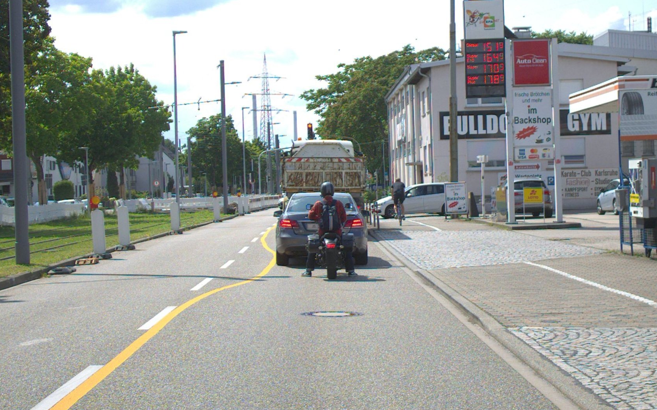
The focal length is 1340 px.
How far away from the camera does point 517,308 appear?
16029 mm

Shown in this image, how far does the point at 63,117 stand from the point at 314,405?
6641 cm

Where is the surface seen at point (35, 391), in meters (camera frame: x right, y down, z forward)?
(-2.18, 1.38, 9.98)

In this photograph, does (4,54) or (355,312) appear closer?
(355,312)

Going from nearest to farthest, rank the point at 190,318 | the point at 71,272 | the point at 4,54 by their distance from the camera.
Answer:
1. the point at 190,318
2. the point at 71,272
3. the point at 4,54

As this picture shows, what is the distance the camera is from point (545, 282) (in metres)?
20.0

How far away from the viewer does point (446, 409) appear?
9.19 m

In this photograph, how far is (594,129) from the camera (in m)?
67.6

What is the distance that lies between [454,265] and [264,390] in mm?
15861

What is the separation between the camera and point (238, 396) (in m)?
9.57

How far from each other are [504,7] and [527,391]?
113ft

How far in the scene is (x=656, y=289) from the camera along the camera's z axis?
17769 millimetres

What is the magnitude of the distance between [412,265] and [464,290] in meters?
7.83

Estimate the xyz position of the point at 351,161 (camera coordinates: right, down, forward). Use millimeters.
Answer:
(680, -1280, 39467)

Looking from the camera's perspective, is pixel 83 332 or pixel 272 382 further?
pixel 83 332

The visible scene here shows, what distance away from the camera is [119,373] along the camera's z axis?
11.0 metres

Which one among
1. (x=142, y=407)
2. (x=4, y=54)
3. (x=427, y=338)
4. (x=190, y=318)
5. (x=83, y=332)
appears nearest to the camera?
(x=142, y=407)

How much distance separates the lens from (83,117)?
76.4 meters

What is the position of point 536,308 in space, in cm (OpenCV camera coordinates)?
(246, 122, 1589)

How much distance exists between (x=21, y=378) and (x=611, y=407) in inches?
186

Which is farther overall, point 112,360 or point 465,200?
point 465,200

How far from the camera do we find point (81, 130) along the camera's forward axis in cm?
7831

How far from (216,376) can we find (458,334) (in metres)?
3.85
